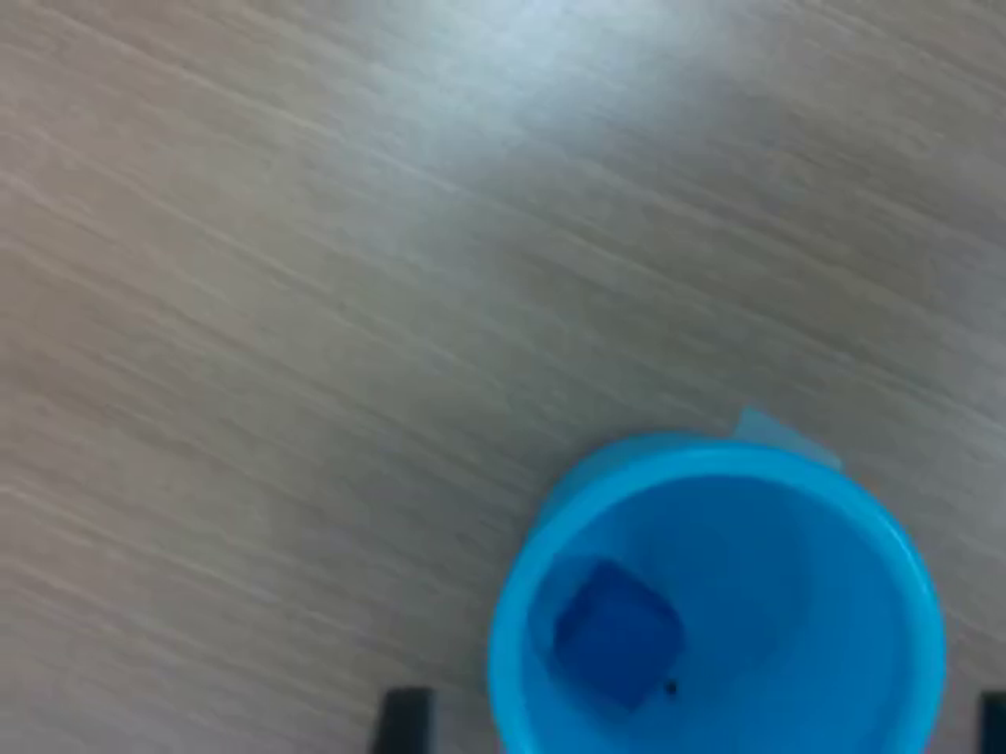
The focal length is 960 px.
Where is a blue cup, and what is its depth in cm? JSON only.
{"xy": [818, 627], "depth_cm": 26.1}
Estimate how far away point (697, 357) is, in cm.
27.9
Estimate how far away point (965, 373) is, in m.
0.279
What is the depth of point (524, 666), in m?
0.232
